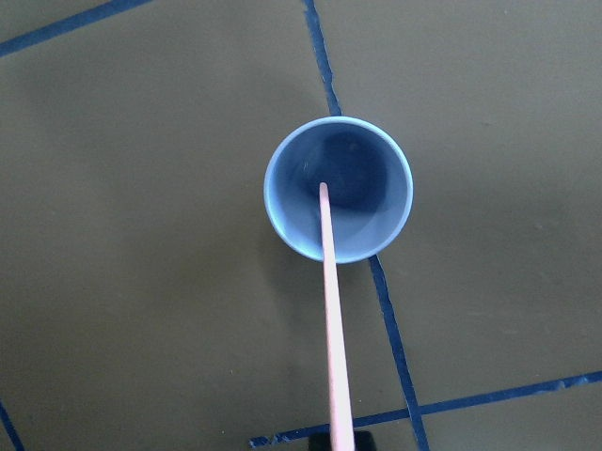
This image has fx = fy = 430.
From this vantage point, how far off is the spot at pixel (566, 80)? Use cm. About 31.2 cm.
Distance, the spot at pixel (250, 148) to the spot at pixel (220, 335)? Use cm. I'd say 16.7 cm.
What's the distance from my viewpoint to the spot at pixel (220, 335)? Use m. It's 0.386 m away.
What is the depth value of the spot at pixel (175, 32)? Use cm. Approximately 33.0 cm.
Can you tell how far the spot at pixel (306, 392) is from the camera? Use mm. It's about 391 mm away.
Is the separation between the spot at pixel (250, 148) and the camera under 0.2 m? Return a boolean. False
